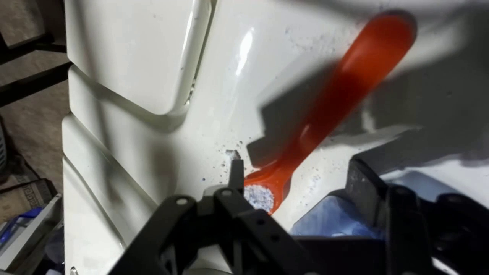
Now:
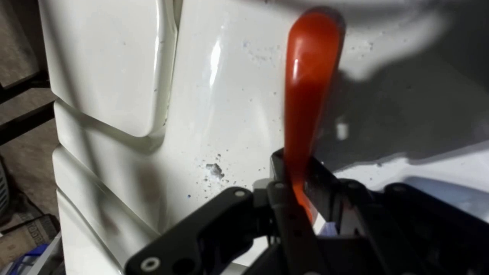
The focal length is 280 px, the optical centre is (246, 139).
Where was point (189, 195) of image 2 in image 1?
[204, 179]
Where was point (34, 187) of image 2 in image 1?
[32, 150]
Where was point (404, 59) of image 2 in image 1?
[450, 63]
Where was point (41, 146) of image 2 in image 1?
[42, 110]
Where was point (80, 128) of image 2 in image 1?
[94, 98]
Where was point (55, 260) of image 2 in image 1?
[48, 224]
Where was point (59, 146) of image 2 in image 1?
[70, 115]
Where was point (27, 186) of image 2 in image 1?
[25, 149]
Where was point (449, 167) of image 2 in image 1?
[473, 177]
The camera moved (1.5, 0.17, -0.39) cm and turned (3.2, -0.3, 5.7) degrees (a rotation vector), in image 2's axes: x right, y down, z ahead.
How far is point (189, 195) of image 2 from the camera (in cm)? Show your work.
Match in image 1: (204, 179)
Lens distortion: small
With the camera's turn undone = (204, 179) rotated by (-3.2, 0.3, -5.7) degrees = (210, 199)
Shift in x = 210 − 189 = 21 px
Pixels from centre = 210 − 246 = -36 px
Depth = (focal length × move right − pixels from centre × move ahead) ÷ shift = (280 × 1.5 − (-36) × (-0.39)) ÷ 21 = (420 − 14.04) ÷ 21 = 405.96 ÷ 21 = 19.3 cm
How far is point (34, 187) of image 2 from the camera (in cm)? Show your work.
Match in image 1: (32, 150)
Lens distortion: small
With the camera's turn undone = (32, 150) rotated by (-3.2, 0.3, -5.7) degrees = (36, 187)
Shift in x = 36 − 34 = 2 px, too small to triangulate
Depth by eye ≈ 162.2 cm
